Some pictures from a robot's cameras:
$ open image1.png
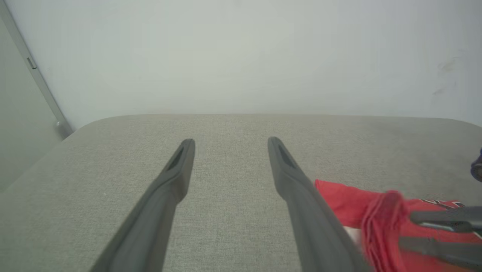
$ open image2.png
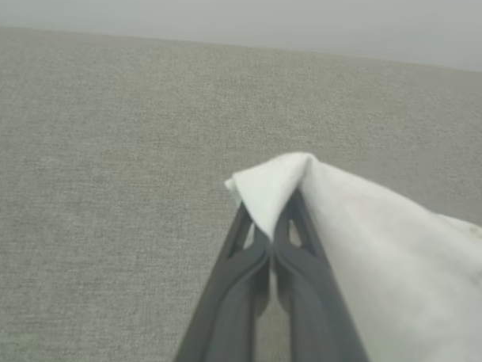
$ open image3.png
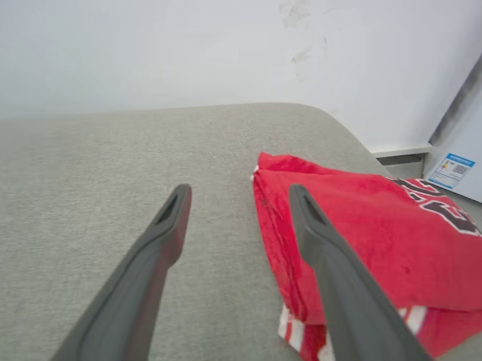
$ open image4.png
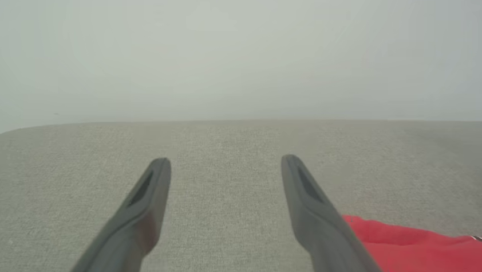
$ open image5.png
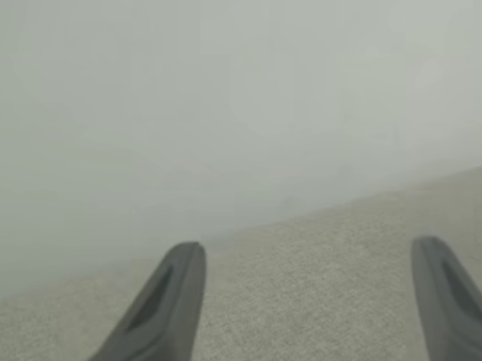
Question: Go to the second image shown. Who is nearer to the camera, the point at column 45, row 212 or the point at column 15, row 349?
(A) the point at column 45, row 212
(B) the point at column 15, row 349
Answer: (B)

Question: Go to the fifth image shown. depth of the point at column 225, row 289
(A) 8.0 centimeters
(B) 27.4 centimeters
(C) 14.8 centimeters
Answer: (B)

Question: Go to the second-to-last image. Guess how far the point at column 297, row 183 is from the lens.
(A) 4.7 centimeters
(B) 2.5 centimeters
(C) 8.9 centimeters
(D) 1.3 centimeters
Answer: (C)

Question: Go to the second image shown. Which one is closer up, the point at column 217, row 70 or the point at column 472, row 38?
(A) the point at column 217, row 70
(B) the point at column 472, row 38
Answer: (A)

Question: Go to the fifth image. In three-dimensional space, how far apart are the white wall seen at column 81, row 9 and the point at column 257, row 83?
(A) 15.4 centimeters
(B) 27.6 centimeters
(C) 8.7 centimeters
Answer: (A)

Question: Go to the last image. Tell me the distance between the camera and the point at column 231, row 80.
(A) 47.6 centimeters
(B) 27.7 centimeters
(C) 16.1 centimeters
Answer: (A)

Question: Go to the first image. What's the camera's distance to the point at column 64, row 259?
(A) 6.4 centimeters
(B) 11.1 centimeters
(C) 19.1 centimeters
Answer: (C)

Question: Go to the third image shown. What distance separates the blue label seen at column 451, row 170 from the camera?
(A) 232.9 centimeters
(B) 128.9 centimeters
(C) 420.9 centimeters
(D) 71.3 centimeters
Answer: (D)

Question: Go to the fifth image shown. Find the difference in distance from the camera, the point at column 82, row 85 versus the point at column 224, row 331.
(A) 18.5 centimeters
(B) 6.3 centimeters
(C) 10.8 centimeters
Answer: (A)

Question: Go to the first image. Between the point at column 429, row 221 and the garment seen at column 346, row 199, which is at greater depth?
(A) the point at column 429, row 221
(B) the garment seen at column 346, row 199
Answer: (B)

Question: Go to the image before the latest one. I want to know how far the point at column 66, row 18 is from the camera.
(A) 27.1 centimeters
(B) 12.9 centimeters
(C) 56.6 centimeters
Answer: (C)

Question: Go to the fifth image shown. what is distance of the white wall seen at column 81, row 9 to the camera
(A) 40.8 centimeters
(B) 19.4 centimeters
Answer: (A)

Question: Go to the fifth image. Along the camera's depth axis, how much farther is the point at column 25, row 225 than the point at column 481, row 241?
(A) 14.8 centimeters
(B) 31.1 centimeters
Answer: (A)

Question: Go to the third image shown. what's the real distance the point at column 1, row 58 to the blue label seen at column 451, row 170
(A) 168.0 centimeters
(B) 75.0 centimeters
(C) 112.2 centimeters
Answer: (C)

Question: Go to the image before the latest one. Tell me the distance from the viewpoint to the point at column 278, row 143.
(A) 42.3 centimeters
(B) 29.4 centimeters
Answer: (A)

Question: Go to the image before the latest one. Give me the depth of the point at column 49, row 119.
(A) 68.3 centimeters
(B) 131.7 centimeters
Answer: (A)

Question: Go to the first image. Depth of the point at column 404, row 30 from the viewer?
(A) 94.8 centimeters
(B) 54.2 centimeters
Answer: (B)

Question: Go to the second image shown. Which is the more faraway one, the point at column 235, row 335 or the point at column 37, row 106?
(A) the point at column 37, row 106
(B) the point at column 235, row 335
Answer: (A)

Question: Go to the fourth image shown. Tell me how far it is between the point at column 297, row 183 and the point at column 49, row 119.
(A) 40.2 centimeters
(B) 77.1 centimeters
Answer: (B)

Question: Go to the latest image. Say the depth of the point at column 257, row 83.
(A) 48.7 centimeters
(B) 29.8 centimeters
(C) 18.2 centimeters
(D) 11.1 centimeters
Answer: (A)

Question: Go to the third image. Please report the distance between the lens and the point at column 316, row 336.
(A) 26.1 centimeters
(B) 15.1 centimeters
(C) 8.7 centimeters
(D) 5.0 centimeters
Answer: (B)

